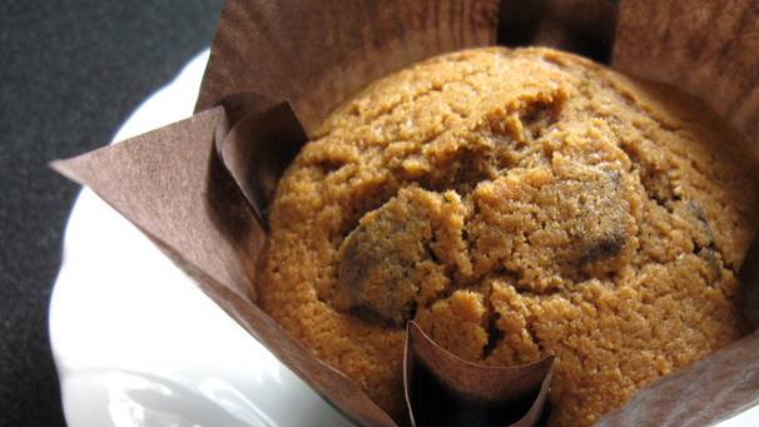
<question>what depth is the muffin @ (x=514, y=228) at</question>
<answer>19.4 centimetres</answer>
